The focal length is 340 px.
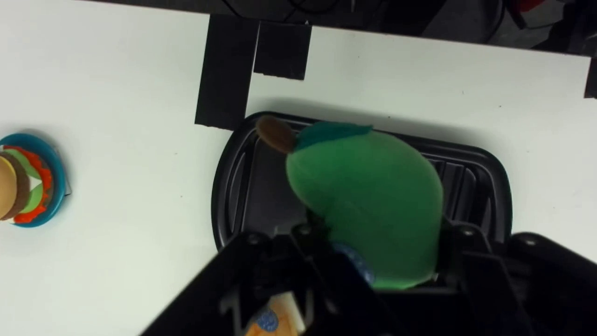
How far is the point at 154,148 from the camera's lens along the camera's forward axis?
350 millimetres

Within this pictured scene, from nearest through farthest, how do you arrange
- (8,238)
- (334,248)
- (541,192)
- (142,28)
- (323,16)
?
(334,248) → (541,192) → (142,28) → (8,238) → (323,16)

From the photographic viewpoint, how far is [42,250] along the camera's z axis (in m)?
0.375

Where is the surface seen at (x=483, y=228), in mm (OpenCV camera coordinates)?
(157, 51, 293)

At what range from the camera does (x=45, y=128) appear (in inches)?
14.36

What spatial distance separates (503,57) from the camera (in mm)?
299

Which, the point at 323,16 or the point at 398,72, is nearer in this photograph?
the point at 398,72

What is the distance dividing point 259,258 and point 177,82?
278 millimetres

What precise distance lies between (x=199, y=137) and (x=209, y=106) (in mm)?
32

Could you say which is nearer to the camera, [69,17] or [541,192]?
[541,192]

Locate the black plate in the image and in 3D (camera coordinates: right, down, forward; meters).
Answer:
(220, 186), at (-0.073, 0.016, 0.312)

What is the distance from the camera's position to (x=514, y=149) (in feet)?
0.996

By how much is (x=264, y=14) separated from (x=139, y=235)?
847 millimetres

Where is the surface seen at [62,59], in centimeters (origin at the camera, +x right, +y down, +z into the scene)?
(-24.7, -11.4, 35.6)

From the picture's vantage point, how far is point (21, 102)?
0.366m

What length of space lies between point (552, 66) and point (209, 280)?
0.334 metres

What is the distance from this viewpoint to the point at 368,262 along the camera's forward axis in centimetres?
12.8

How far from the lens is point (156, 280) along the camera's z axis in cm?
36.0
